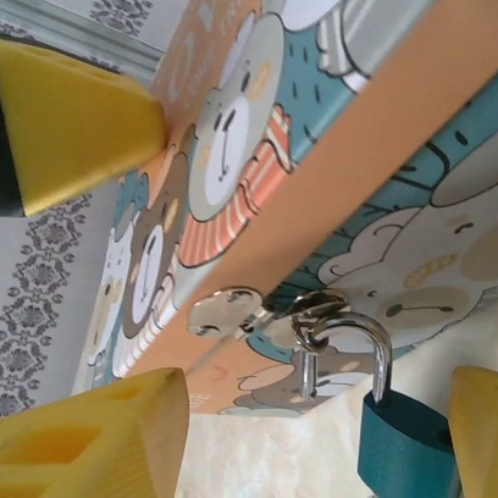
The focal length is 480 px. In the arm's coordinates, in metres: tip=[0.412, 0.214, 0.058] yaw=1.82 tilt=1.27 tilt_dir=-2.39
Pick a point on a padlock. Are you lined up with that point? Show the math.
Padlock: at (407, 460)
Spot straight below the gripper: (439, 405)
Gap right in the image ≈ -0.006 m
Gap up in the image ≈ -0.011 m
Image right, in the arm's axes = (cos(yaw), sin(yaw)) = (cos(1.82), sin(1.82)) = (-0.247, 0.969)
Image up, in the arm's axes = (-sin(yaw), cos(yaw)) = (-0.969, -0.247)
Move = gap right × image right + gap up × image up = -0.006 × (-0.247, 0.969) + (-0.011) × (-0.969, -0.247) = (0.012, -0.003) m
Target = tip + move = (0.412, 0.214) + (0.012, -0.003) = (0.424, 0.211) m
Distance to move = √(0.012² + (-0.003)²) = 0.012 m
Lined up (within 0.02 m)? 0.012 < 0.02, so yes
